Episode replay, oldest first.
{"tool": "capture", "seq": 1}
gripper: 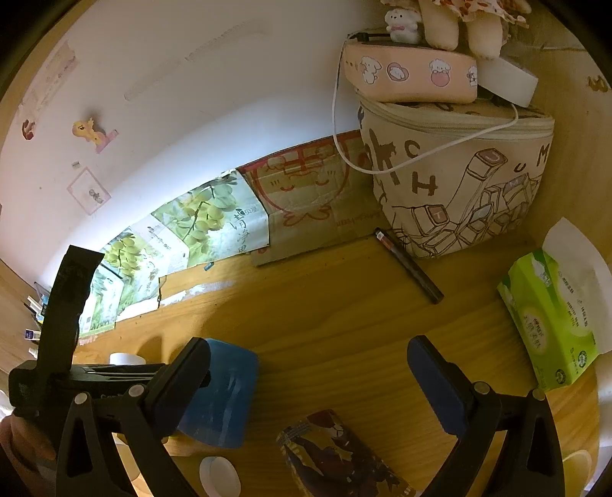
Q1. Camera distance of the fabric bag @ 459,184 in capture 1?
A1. approx. 15.6 cm

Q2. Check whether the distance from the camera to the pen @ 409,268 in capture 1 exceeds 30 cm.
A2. no

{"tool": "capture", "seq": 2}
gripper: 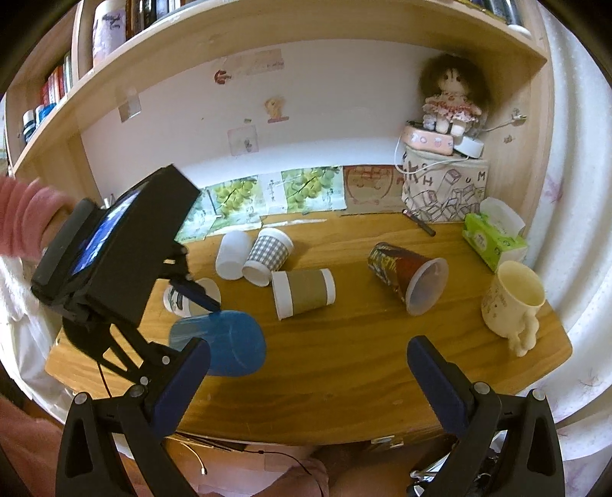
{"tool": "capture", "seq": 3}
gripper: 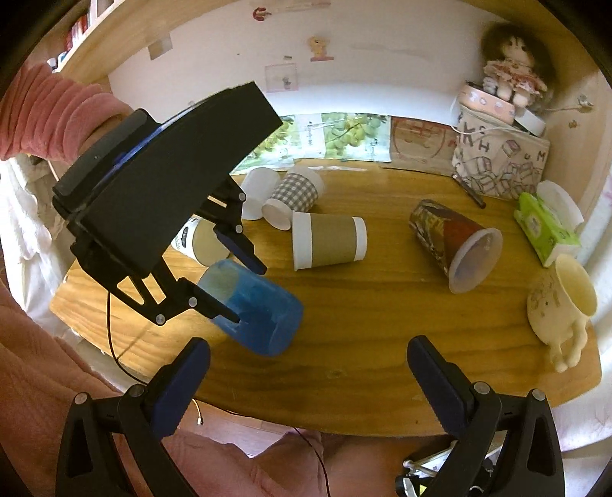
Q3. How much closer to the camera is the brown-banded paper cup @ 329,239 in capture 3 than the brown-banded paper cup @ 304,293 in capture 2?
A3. 6.1 cm

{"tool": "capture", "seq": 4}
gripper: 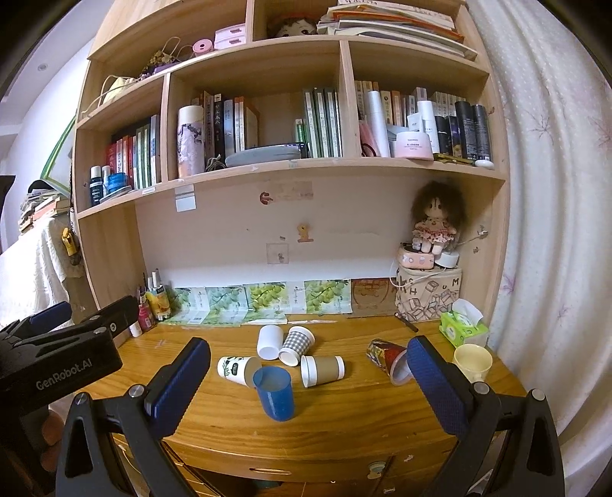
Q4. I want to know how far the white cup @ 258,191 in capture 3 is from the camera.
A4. approx. 34.3 cm

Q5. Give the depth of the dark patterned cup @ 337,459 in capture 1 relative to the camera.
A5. approx. 11.9 cm

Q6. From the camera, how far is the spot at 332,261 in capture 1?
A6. approx. 27.7 cm

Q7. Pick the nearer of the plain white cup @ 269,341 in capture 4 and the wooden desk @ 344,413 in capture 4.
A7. the wooden desk

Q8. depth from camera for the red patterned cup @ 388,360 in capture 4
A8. approx. 44.3 cm

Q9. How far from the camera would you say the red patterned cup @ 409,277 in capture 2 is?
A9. approx. 28.6 cm

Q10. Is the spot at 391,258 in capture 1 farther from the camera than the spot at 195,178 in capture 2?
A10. no

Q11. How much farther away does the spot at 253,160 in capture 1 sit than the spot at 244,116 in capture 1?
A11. approx. 5.0 cm

